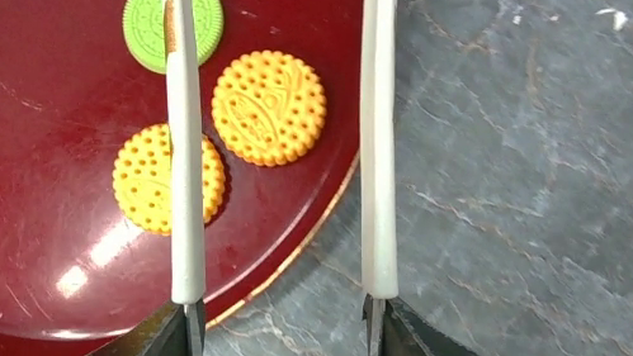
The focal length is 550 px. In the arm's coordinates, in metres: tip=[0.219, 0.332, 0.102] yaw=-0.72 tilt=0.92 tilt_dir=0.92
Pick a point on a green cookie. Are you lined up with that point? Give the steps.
Green cookie: at (142, 13)
Spot straight below the gripper: (306, 279)
Offset right in the picture: about -0.070 m
Offset up in the picture: about 0.116 m
Picture right, in the arm's axes = (cos(yaw), sin(yaw)) = (cos(-0.72), sin(-0.72)) = (0.752, -0.659)
Picture up, in the arm's axes = (-sin(yaw), cos(yaw)) = (0.659, 0.752)
Move = offset right * picture right + offset up * picture up = -0.070 * (0.752, -0.659) + 0.116 * (0.659, 0.752) = (0.024, 0.133) m
Goal = tip + move = (0.219, 0.332) + (0.024, 0.133) = (0.243, 0.465) m
Length of the move = sqrt(0.024^2 + 0.133^2) = 0.135 m
Lined up (within 0.02 m)? 0.135 >= 0.02, so no
